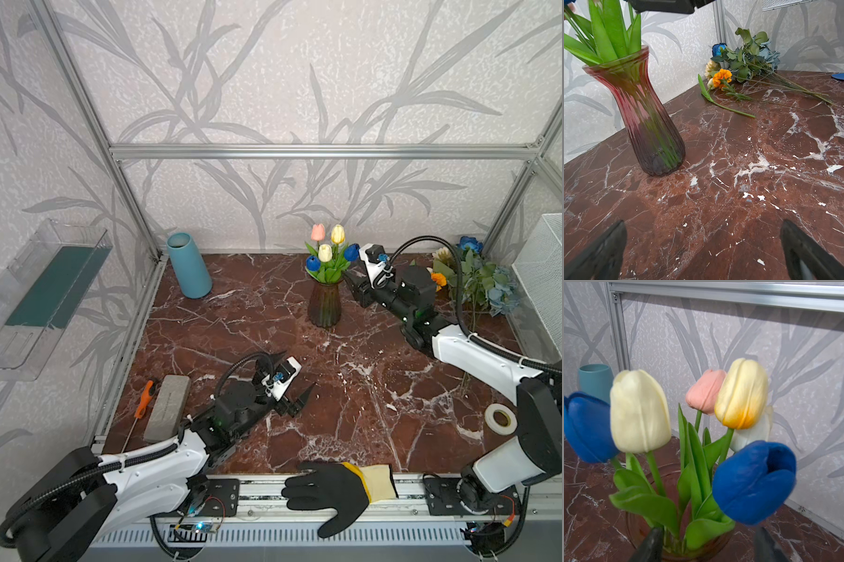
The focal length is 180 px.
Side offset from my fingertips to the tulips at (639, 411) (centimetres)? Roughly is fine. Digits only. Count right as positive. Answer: -3
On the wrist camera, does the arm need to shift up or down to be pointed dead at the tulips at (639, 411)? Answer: up
